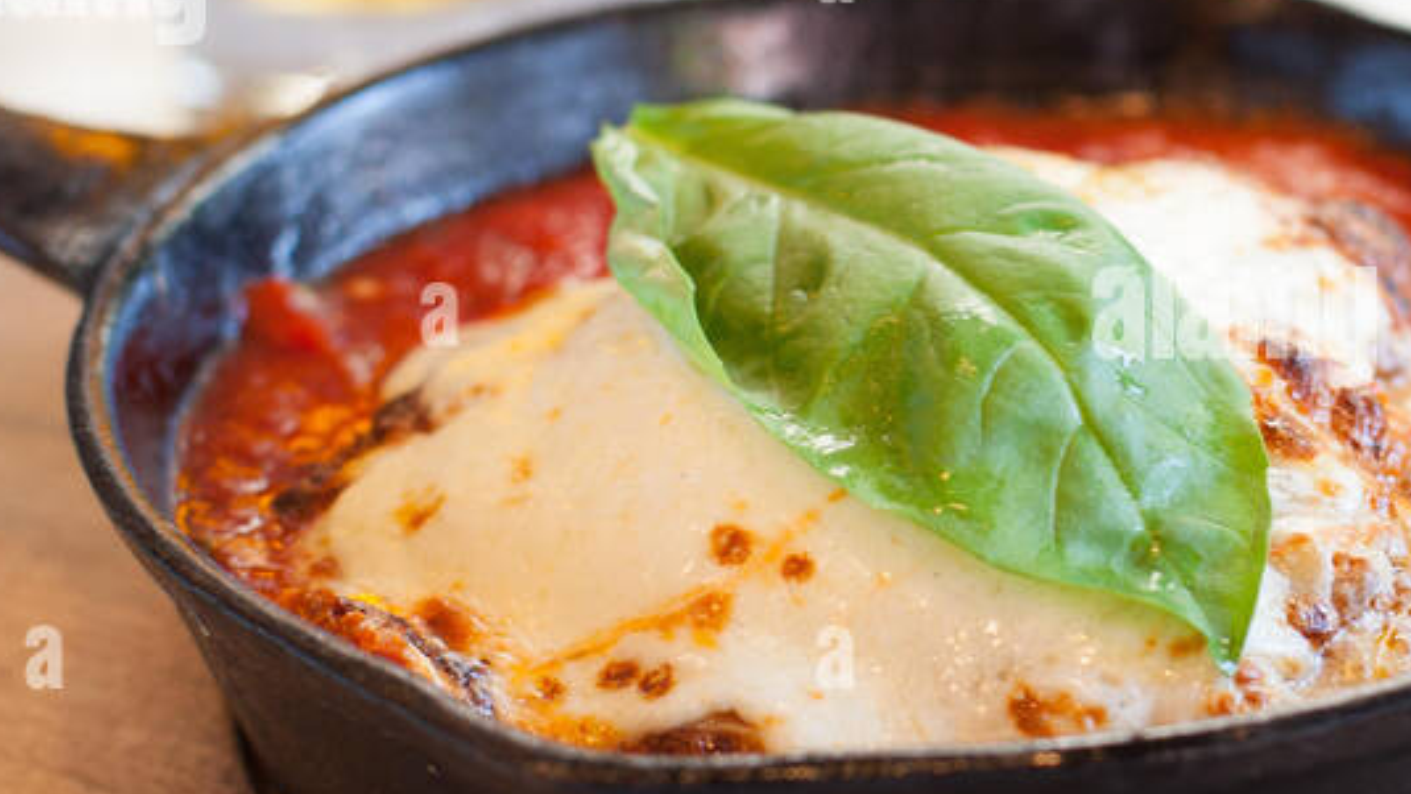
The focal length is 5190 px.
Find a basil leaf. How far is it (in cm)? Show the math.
Pixel: (950, 346)
Opposite edges: (607, 127), (1267, 552)
Size in pixels = sqrt((1267 - 607)^2 + (552 - 127)^2) = 785 px
True size: about 6.9 cm
Distance = focal length * true size / size in pixels = 5190 * 6.9 / 785 = 45.6 cm
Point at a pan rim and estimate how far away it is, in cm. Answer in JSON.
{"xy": [961, 766], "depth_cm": 41.5}
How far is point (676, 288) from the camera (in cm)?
47.0
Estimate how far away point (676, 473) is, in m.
0.46
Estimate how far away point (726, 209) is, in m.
0.48
